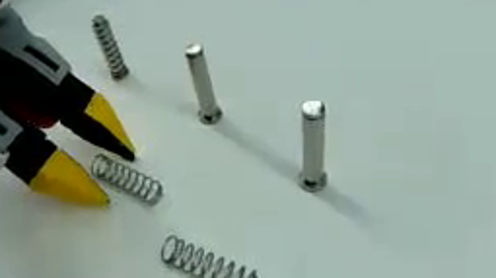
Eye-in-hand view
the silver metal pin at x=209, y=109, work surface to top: 5.6 centimetres.
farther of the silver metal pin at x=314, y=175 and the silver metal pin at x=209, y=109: The silver metal pin at x=209, y=109.
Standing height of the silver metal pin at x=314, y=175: 5.7 centimetres.
